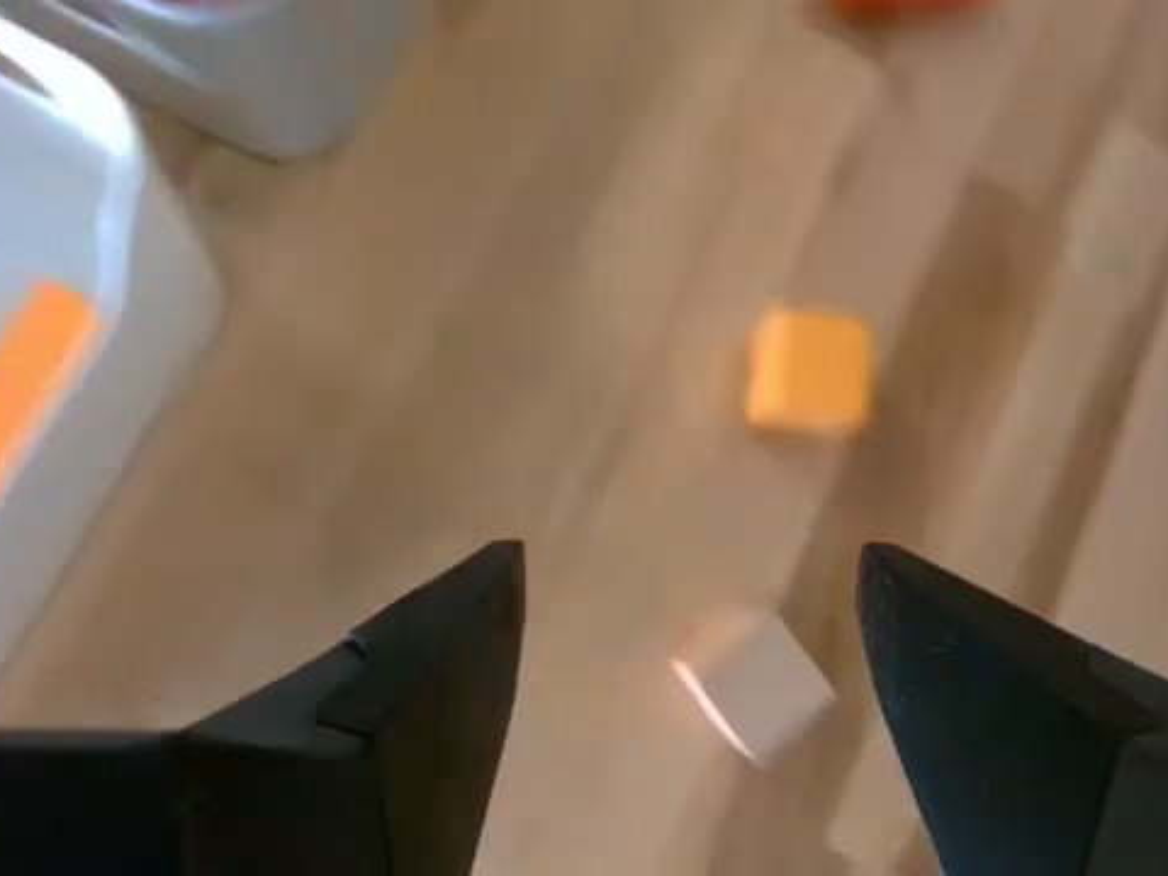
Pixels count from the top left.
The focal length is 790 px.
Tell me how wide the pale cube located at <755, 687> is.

3.1 centimetres

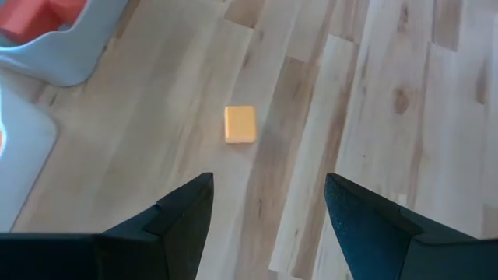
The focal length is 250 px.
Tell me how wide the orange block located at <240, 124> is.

3.1 centimetres

